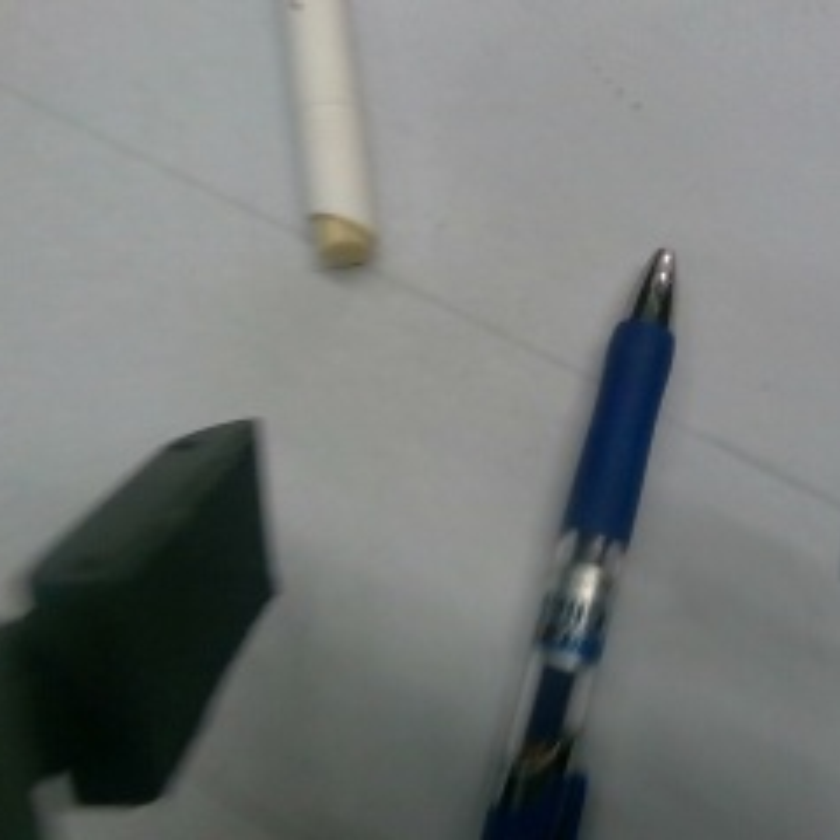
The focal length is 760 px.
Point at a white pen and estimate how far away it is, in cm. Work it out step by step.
Pixel: (330, 131)
Edges: (304, 135), (363, 129)
Apparent span = √((363 - 304)² + (135 - 129)²) = 59 px
Actual span ≈ 1.1 cm
Distance from the camera = focal length × actual span / apparent span = 760 × 1.1 / 59 = 14.2 cm
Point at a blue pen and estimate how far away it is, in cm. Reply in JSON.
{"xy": [540, 778], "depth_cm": 12.3}
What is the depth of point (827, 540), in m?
0.13
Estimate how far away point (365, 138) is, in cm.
15.4
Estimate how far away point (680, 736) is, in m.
0.13
